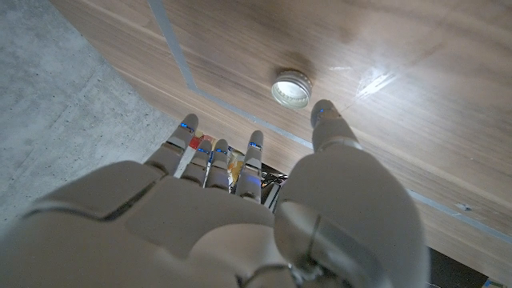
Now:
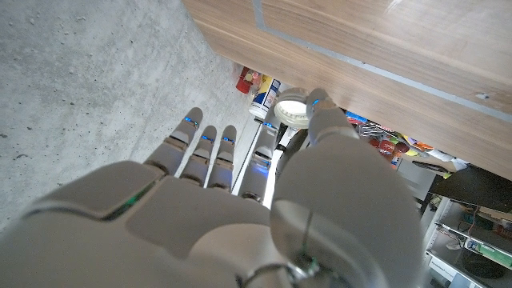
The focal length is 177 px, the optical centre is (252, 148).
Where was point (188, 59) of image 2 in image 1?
[103, 113]
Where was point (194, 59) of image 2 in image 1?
[116, 112]
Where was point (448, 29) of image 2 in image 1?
[437, 136]
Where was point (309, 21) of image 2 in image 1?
[251, 93]
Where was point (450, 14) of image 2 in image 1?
[445, 119]
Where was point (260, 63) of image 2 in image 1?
[204, 126]
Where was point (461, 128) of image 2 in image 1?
[429, 224]
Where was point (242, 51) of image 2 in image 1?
[180, 110]
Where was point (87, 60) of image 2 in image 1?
out of view
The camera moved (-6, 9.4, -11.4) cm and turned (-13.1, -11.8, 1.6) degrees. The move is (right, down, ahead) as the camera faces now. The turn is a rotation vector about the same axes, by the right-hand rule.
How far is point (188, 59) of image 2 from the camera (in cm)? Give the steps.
Same point in image 1: (103, 113)
Lens distortion: small, but non-square pixels can throw off triangulation
Estimated depth ≈ 57.3 cm
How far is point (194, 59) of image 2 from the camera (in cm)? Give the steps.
Same point in image 1: (116, 112)
Lens distortion: small, but non-square pixels can throw off triangulation
Estimated depth ≈ 60.4 cm
